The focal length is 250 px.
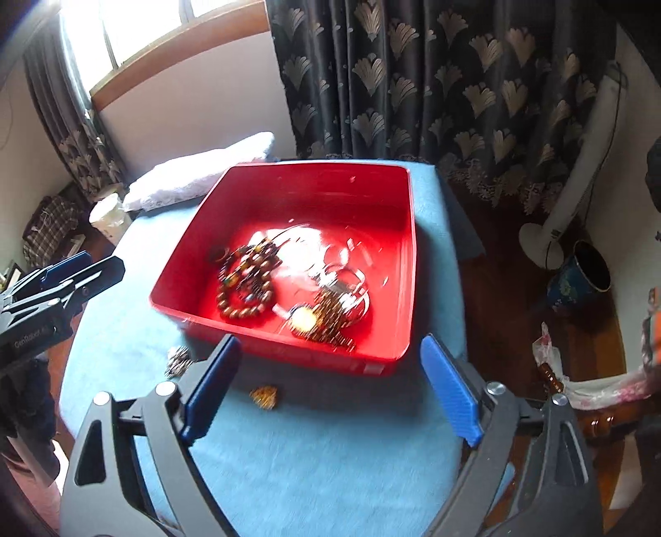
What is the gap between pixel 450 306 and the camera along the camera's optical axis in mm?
247

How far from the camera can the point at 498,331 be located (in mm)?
720

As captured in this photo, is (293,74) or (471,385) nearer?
(471,385)

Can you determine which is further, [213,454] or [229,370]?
[213,454]

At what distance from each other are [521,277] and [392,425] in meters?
0.953

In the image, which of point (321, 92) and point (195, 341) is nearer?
point (195, 341)

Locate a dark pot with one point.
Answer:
(578,277)

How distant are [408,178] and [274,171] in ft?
0.579

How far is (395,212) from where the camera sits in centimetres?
32.4

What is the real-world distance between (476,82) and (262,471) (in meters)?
1.089

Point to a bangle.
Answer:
[343,289]

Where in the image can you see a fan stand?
[550, 244]

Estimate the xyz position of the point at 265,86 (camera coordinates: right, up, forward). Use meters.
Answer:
(-0.265, 0.732, 0.787)

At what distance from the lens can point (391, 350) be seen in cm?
22.9

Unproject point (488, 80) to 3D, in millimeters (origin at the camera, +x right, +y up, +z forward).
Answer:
(536, 651, 553)

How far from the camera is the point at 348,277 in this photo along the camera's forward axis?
280 millimetres

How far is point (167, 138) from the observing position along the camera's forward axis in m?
1.016

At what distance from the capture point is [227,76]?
748 millimetres

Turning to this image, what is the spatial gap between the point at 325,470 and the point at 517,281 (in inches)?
38.94

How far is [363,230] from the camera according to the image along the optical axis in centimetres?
31.6

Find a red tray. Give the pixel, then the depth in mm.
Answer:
[388,182], 299 mm

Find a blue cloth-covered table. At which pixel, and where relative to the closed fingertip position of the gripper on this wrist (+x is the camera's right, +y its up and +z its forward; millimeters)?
(314,455), offset (-16, -125, 50)
